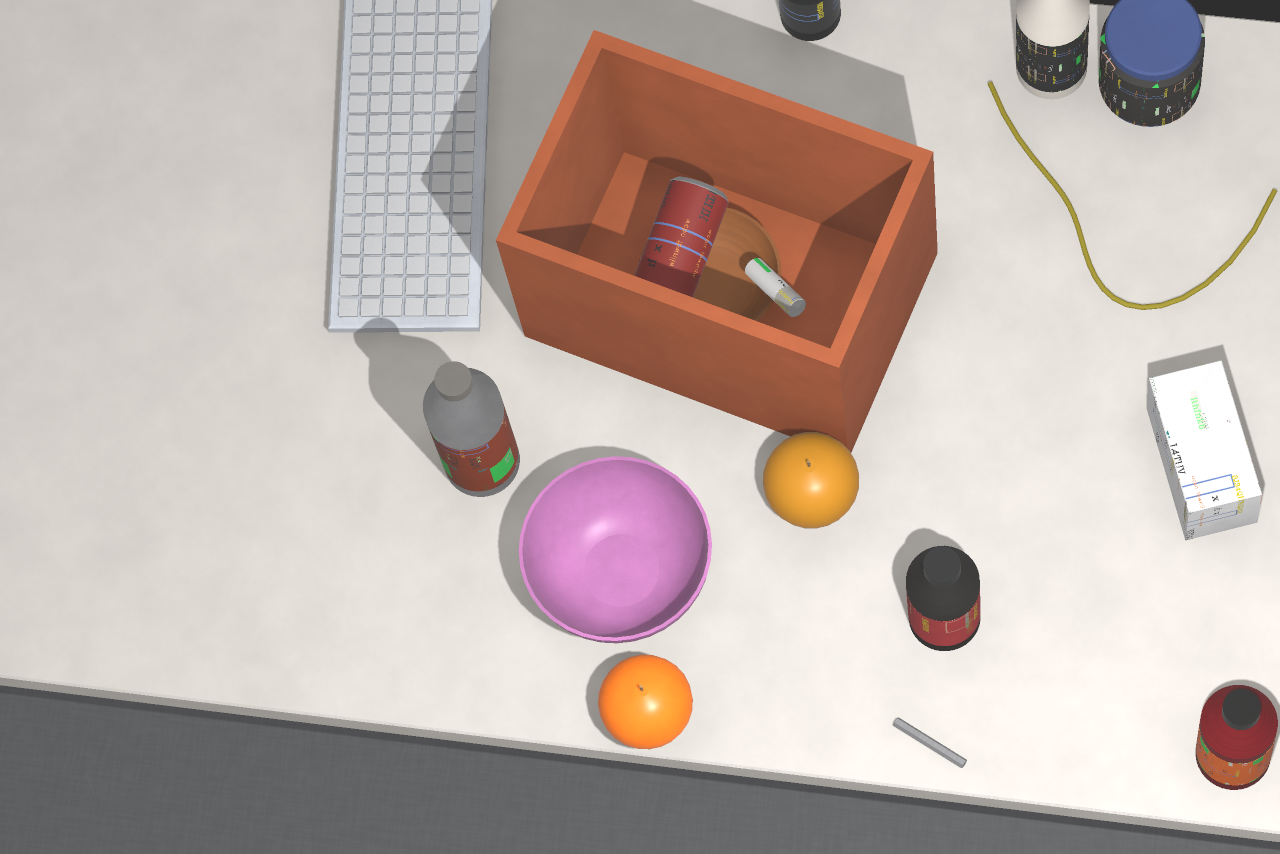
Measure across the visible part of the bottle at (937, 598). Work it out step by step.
Real size ≈ 5.8 cm
Edge pixels: (907, 599), (979, 597)
Apparent size = √((979 - 907)² + (599 - 597)²) = 72 px
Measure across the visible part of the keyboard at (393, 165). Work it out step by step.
Real size ≈ 13.0 cm
Edge pixels: (336, 163), (485, 169)
Apparent size = √((485 - 336)² + (169 - 163)²) = 149 px
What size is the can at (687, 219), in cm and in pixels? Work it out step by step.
Real size ≈ 9.4 cm
Edge pixels: (663, 286), (702, 182)
Apparent size = √((702 - 663)² + (286 - 182)²) = 111 px
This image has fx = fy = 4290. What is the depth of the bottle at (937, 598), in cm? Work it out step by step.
Distance = focal length · real size / apparent size = 4290 · 5.8 / 72 = 345.6 cm
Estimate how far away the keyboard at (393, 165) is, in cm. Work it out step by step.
Distance = focal length · real size / apparent size = 4290 · 13.0 / 149 = 374.3 cm
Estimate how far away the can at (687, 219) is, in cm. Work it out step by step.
Distance = focal length · real size / apparent size = 4290 · 9.4 / 111 = 363.3 cm
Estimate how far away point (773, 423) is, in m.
3.613
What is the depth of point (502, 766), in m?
4.176
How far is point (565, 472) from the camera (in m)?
3.563
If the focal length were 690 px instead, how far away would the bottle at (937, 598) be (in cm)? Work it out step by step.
Distance = focal length · real size / apparent size = 690 · 5.8 / 72 = 55.6 cm
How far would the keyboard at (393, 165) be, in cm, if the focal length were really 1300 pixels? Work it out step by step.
Distance = focal length · real size / apparent size = 1300 · 13.0 / 149 = 113.4 cm
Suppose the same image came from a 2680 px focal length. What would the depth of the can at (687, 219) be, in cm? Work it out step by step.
Distance = focal length · real size / apparent size = 2680 · 9.4 / 111 = 227.0 cm
